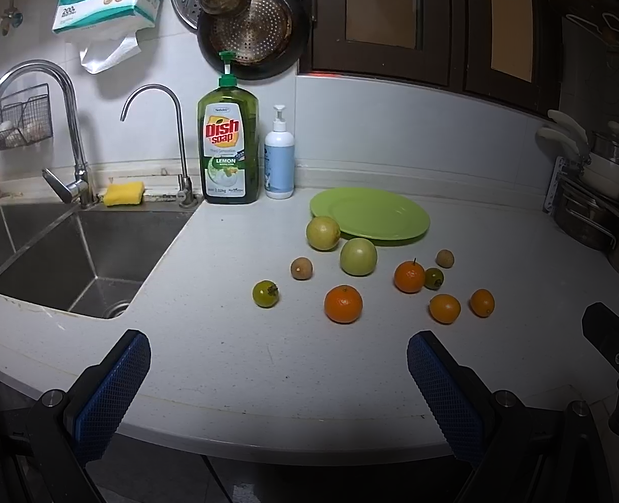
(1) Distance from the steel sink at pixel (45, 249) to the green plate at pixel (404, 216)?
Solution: 29 inches
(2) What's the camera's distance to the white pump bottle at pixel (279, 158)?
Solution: 23 inches
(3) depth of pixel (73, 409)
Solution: 2 inches
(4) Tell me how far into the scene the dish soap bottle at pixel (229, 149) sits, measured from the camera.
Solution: 21 inches
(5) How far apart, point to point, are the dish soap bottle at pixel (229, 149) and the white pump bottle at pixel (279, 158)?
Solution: 4 inches
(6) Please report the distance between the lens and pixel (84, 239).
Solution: 24 inches
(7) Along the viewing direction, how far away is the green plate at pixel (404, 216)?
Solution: 22 inches
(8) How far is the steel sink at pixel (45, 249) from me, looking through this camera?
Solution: 19 inches
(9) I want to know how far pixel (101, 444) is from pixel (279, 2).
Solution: 26 inches
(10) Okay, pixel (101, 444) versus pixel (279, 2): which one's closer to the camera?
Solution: pixel (101, 444)
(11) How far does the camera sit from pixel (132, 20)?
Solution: 16 inches
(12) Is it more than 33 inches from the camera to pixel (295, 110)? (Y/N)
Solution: N
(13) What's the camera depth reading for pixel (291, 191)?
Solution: 25 inches
